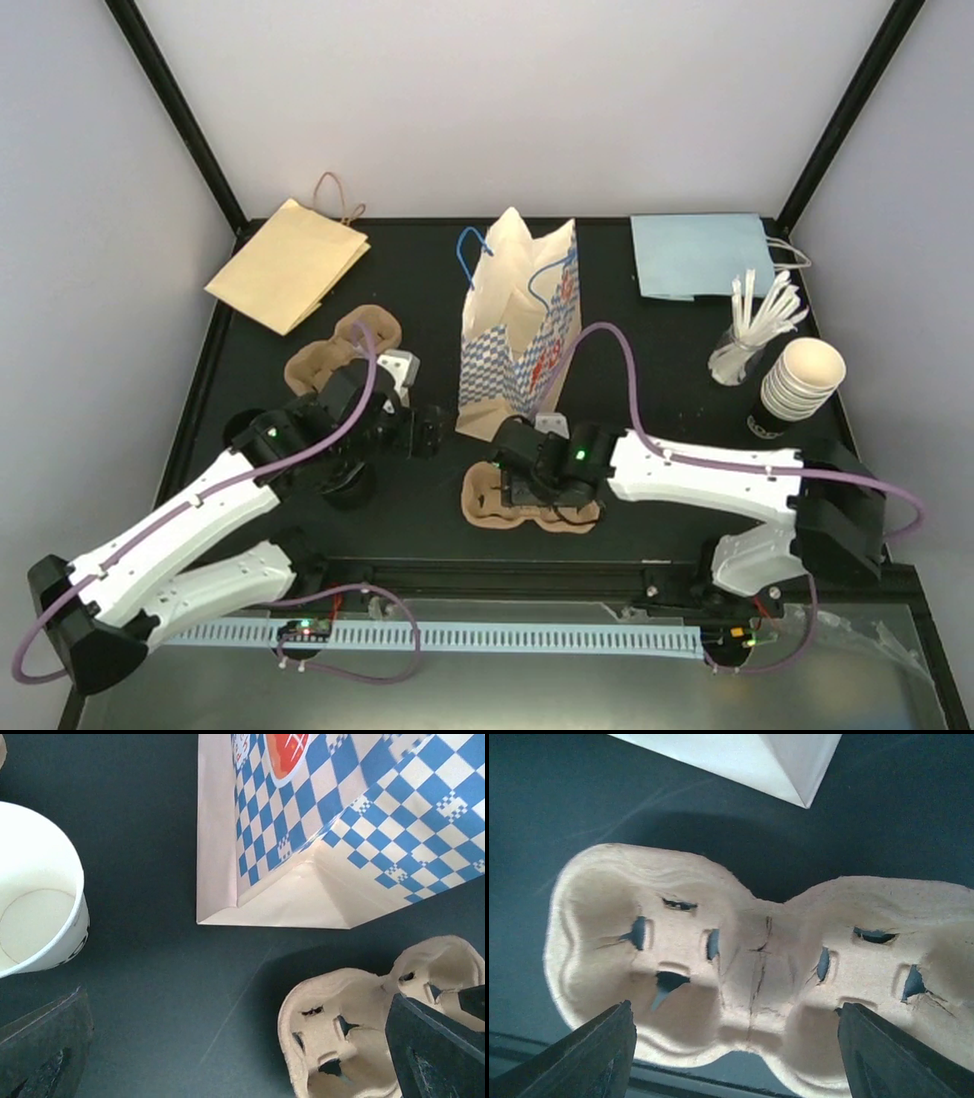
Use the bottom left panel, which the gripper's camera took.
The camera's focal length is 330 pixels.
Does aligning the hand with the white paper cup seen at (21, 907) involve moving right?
No.
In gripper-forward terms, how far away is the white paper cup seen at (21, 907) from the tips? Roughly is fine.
14 cm.
